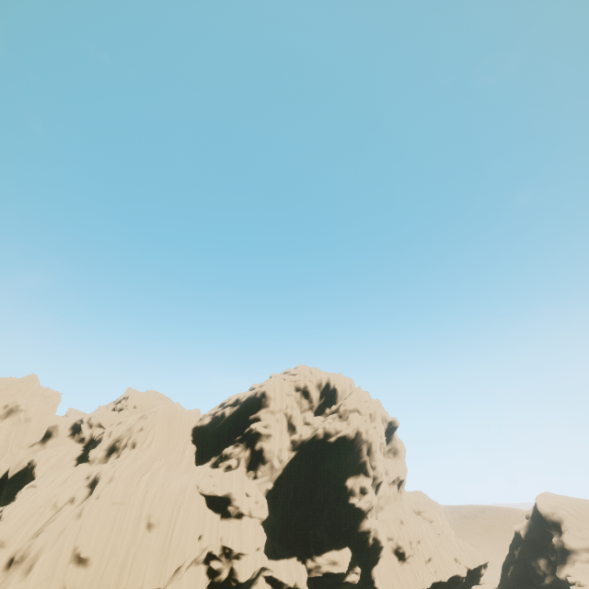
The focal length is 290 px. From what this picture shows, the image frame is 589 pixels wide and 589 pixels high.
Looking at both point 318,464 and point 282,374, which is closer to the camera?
point 318,464

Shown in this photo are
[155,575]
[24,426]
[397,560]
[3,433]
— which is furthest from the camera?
[397,560]

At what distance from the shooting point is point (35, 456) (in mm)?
43812

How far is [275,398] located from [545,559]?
90.5 m

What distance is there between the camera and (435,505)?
70875 mm

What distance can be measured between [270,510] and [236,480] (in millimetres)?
9423

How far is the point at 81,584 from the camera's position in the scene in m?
25.9

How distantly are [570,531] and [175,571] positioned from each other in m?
102

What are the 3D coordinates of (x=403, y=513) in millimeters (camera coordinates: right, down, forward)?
(21397, 43065, 57781)

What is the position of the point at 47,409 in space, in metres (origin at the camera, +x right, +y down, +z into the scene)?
(-42.69, 19.79, 50.88)

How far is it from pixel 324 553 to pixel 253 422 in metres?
22.9

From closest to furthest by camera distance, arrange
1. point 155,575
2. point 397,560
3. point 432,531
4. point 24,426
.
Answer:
point 155,575 < point 24,426 < point 397,560 < point 432,531

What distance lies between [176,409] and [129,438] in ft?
27.5

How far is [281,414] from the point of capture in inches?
1916

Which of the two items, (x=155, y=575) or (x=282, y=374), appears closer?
(x=155, y=575)

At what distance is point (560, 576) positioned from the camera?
2746 inches

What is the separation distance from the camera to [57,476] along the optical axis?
37656 mm

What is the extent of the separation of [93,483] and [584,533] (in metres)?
111

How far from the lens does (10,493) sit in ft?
134

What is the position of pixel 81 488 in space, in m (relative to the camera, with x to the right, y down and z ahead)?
(-24.80, 22.55, 34.28)

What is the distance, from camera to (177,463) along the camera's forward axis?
41.5 m

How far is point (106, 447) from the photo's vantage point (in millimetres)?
42719

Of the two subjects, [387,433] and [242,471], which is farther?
[387,433]
